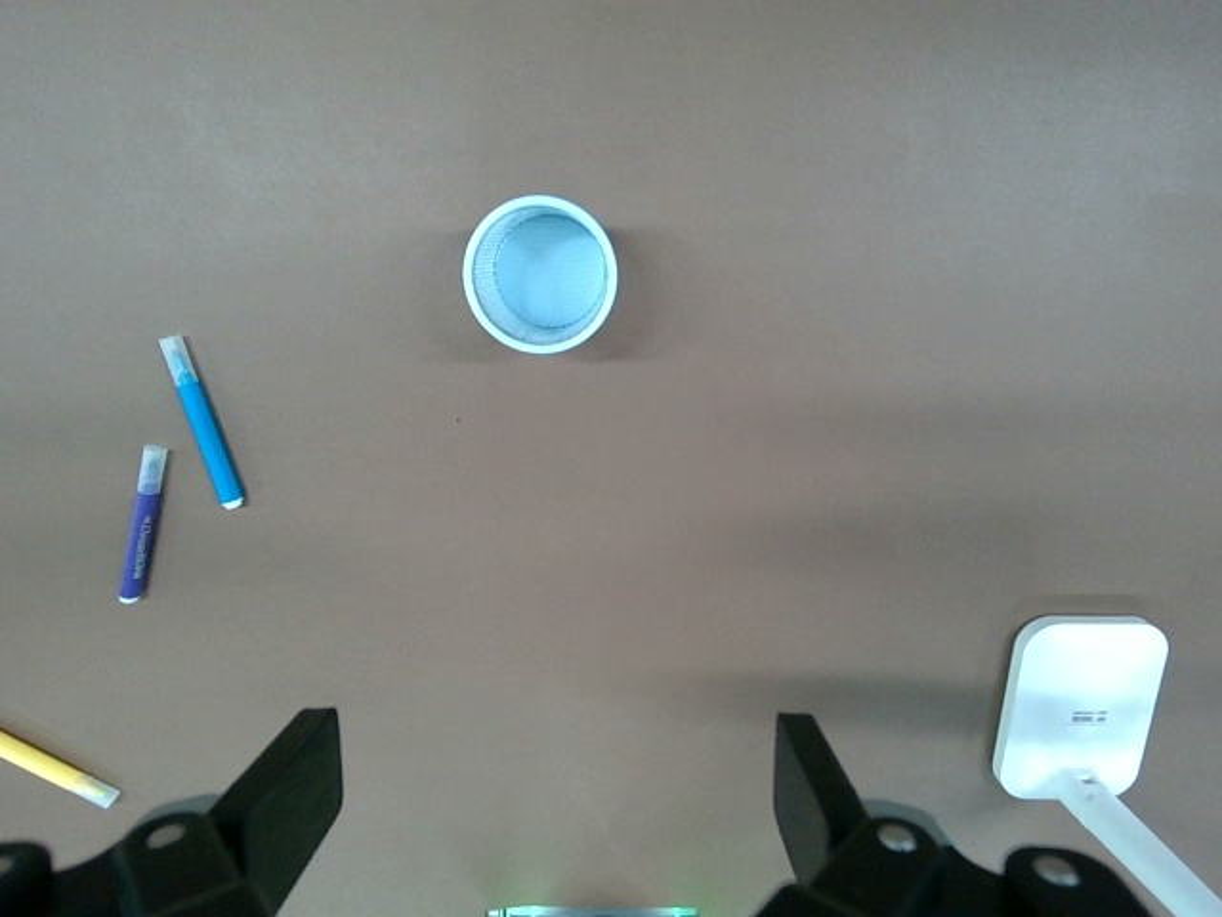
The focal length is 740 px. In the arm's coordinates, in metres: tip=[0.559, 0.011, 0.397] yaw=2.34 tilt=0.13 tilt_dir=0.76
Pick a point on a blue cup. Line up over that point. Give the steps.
Blue cup: at (541, 276)
Going straight down, the gripper lands at: (596, 412)
Offset right in the picture ≈ -0.036 m
Offset up in the picture ≈ 0.099 m
Picture right, in the arm's axes = (cos(yaw), sin(yaw)) = (cos(2.34), sin(2.34)) = (-0.696, 0.718)
Picture up, in the arm's axes = (-sin(yaw), cos(yaw)) = (-0.718, -0.696)
Move = offset right · picture right + offset up · picture up = -0.036 · (-0.696, 0.718) + 0.099 · (-0.718, -0.696) = (-0.046, -0.095) m
Goal = tip + move = (0.559, 0.011) + (-0.046, -0.095) = (0.513, -0.084) m
Distance to move = √((-0.046)² + (-0.095)²) = 0.106 m
Already lined up (within 0.02 m)? 0.106 ≥ 0.02, so no
